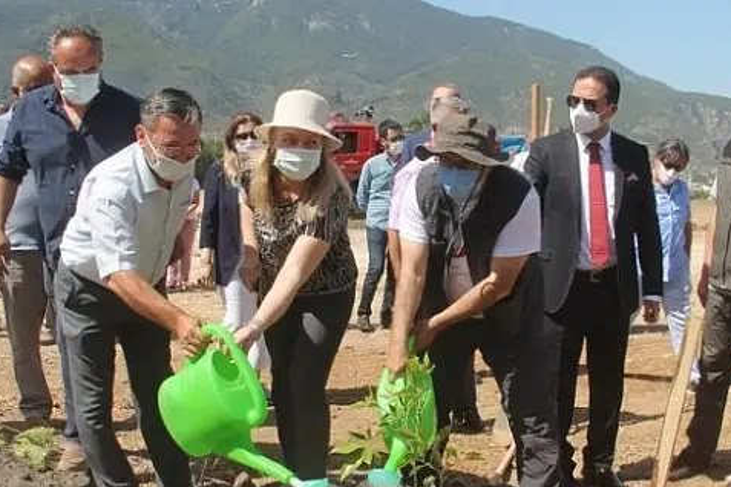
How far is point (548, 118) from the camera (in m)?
7.482
